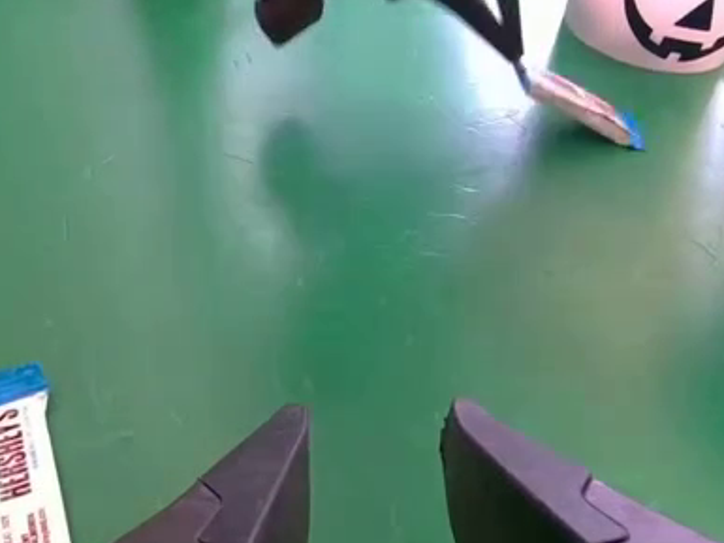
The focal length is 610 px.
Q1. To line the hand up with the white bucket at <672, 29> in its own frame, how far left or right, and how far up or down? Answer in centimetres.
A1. right 19.4 cm, up 9.4 cm

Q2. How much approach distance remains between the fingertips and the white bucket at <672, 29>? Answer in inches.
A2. approximately 11.9 in

